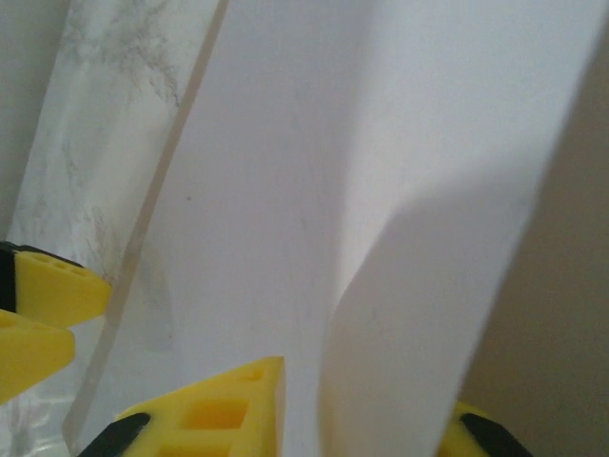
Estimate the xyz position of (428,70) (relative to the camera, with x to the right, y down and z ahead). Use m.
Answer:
(0.036, -0.046, 0.107)

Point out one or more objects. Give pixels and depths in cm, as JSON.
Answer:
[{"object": "sheet", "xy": [419, 315], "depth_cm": 9.8}]

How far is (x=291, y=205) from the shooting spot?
0.453 feet

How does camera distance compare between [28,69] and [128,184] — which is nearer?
[128,184]

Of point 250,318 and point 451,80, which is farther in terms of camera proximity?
point 250,318

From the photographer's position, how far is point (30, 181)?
17.86 inches

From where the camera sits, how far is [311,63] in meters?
0.141

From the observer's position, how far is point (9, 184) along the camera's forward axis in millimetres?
514

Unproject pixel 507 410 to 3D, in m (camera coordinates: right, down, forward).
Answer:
(0.045, 0.040, 0.082)

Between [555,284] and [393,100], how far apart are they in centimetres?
6.7

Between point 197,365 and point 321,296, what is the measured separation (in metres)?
0.078

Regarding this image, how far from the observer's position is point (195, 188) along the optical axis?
7.36 inches

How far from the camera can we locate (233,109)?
173 mm

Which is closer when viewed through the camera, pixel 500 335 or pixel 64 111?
pixel 500 335

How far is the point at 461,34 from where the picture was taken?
10.2cm

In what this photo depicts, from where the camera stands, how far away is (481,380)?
0.282 feet

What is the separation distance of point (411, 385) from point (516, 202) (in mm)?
52

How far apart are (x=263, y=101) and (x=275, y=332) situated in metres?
0.095
